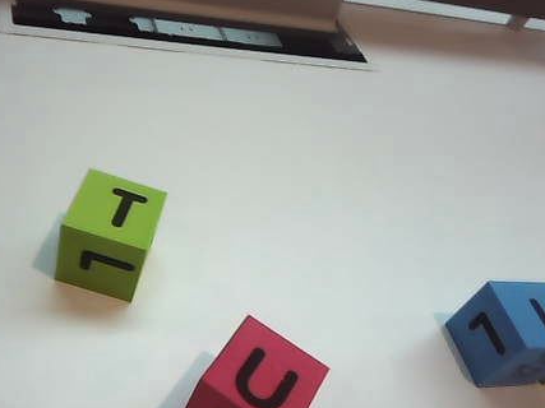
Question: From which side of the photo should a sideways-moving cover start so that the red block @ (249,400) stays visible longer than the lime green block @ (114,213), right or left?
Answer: Left

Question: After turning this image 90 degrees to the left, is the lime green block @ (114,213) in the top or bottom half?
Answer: Bottom

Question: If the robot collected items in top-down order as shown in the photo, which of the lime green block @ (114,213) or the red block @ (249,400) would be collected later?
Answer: The red block

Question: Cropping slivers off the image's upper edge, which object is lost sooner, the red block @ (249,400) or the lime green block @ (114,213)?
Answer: The lime green block

